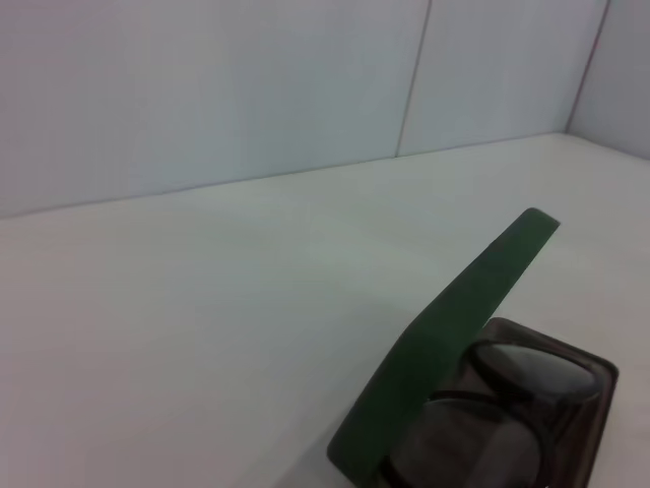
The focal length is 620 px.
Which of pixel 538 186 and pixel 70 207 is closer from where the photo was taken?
pixel 70 207

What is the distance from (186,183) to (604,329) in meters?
0.29

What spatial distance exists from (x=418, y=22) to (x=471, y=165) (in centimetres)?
16.3

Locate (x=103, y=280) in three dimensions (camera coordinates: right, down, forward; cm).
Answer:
(-11.3, 1.7, 32.6)

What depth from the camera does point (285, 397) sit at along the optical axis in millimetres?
265

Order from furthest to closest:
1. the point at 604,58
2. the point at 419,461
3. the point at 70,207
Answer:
the point at 604,58 → the point at 70,207 → the point at 419,461

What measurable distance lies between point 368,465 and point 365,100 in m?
0.38

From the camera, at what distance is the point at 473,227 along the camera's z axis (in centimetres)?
48.6

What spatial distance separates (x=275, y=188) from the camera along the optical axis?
48.9cm

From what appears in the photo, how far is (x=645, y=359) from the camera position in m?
0.35

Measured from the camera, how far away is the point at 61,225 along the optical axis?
0.37 meters

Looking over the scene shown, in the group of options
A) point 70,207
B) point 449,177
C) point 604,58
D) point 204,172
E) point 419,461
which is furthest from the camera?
point 604,58

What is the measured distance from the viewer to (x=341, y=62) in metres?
0.50

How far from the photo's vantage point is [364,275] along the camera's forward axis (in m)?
0.38

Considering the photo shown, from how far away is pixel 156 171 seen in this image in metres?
0.42

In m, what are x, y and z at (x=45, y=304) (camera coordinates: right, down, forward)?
(-0.131, 0.027, 0.298)

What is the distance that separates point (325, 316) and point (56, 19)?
0.22 meters

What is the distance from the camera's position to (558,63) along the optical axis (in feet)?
2.56

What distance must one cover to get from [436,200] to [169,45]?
0.25m

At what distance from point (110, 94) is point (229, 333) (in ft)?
0.57

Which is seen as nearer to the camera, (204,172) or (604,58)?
(204,172)

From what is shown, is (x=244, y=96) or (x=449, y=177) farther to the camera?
(x=449, y=177)

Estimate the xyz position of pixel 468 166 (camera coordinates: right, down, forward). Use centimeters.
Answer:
(15.5, -8.3, 63.9)
